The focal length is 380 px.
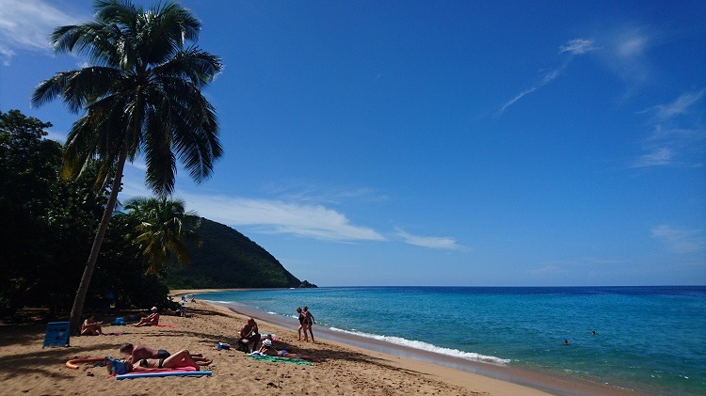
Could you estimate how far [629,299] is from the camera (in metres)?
78.4

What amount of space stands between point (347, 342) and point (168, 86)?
13743 mm

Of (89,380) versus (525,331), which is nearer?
(89,380)

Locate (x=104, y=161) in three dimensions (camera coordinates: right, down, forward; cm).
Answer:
(-840, -124, 1287)

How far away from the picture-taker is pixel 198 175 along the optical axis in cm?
1341

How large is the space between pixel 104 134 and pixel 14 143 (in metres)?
5.78

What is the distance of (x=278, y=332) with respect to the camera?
19062mm

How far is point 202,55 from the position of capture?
13.2 metres

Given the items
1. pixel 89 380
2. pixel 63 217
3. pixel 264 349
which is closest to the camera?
pixel 89 380

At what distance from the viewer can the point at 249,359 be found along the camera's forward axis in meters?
9.48

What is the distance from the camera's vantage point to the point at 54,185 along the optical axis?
17.1m

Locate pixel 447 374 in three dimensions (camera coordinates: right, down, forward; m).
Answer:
(2.98, 5.57, 12.02)

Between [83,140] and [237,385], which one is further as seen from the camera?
[83,140]

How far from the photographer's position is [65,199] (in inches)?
690

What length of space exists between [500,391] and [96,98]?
15.4 meters

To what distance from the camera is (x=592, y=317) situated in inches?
1506

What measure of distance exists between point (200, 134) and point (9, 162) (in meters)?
7.32

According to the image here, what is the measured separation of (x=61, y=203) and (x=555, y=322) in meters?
35.3

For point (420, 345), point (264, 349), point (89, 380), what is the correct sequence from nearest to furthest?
point (89, 380), point (264, 349), point (420, 345)

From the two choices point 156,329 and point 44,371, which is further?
point 156,329

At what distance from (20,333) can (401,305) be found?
47.1m

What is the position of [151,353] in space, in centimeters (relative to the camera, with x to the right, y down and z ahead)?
(-420, 323, 793)

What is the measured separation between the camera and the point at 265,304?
49.0 m
